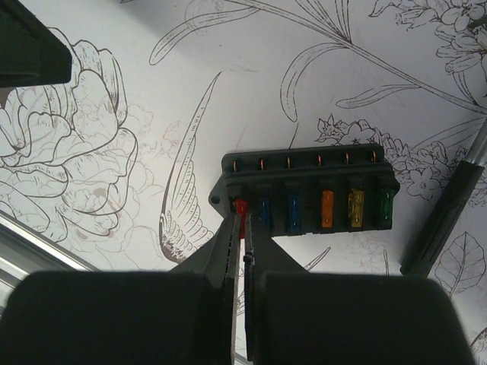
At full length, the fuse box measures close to 10.5 centimeters.
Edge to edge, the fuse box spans 4.7 centimeters.
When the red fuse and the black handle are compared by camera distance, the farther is the black handle.
